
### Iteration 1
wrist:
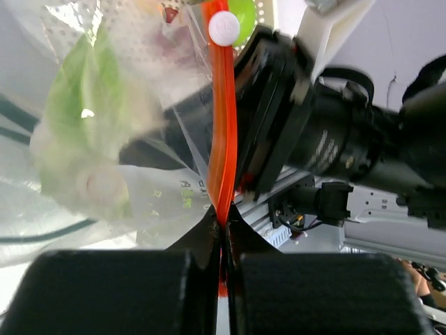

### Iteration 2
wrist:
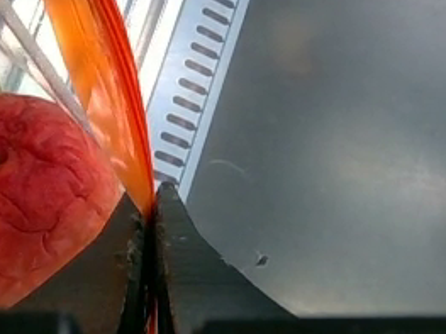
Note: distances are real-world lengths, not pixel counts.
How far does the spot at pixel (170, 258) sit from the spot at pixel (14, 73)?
approx 25.5 centimeters
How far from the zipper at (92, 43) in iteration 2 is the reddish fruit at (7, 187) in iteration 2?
Roughly 4.5 centimeters in a straight line.
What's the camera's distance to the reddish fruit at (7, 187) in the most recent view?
It's about 15.0 centimeters away.
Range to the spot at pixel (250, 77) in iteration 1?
Looks like 15.8 centimeters.
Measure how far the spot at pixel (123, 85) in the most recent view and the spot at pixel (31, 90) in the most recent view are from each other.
Close to 21.6 centimeters.
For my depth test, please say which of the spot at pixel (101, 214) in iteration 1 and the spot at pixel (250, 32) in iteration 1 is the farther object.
My answer is the spot at pixel (250, 32) in iteration 1.
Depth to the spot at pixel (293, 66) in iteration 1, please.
Its depth is about 14.4 centimeters.
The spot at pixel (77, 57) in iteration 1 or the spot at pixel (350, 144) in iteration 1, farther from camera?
I'd go with the spot at pixel (77, 57) in iteration 1.
